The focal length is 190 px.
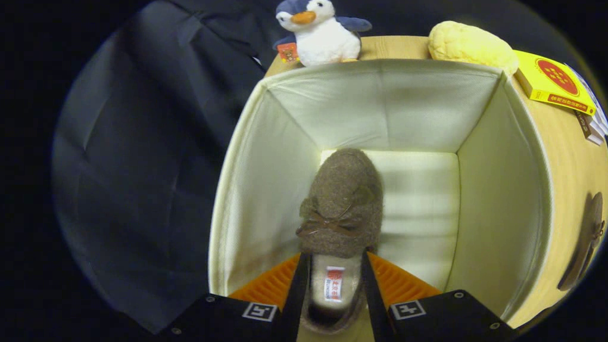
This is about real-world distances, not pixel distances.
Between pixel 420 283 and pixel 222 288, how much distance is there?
0.126 metres

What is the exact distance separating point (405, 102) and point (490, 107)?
7.7 centimetres

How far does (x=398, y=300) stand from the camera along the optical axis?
0.065 metres

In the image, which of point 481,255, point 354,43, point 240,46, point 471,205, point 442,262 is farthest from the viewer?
point 240,46

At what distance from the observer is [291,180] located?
0.189 meters

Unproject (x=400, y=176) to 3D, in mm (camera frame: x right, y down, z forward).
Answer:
(121, 8, 226)

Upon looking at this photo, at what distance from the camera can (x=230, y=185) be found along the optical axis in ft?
0.407

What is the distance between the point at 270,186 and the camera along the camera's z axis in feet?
0.521

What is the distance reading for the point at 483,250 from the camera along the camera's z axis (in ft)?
0.328

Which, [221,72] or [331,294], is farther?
[221,72]

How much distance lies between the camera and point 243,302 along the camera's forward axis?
0.066 m

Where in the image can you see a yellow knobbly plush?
(469,44)

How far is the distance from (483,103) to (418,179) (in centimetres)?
13.9

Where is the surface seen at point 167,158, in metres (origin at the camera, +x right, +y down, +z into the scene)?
(-0.478, -0.055, 0.553)

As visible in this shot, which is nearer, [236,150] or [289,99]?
[236,150]

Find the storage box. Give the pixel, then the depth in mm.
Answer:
[257, 153], 145 mm

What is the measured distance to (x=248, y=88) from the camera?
2.269 ft

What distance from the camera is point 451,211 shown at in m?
0.185

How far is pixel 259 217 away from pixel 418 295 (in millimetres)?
124

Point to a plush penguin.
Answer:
(320, 31)
